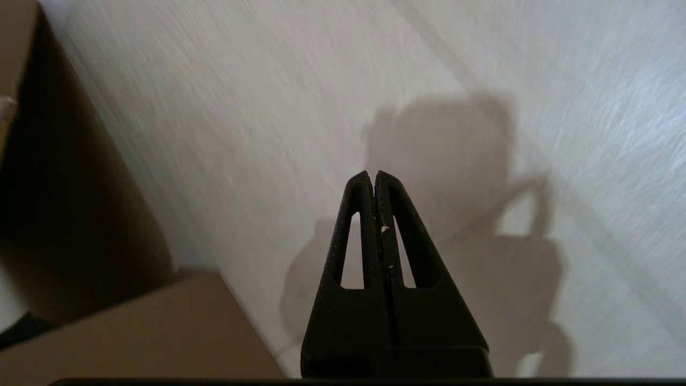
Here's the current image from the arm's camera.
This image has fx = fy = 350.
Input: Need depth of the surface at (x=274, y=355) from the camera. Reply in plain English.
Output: About 22.2 cm.
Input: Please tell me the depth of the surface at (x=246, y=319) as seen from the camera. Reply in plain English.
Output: I'd say 22.9 cm.
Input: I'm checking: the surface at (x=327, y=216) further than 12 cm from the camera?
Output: yes
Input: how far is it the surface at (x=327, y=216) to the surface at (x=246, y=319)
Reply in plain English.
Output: Looks like 8.9 cm.
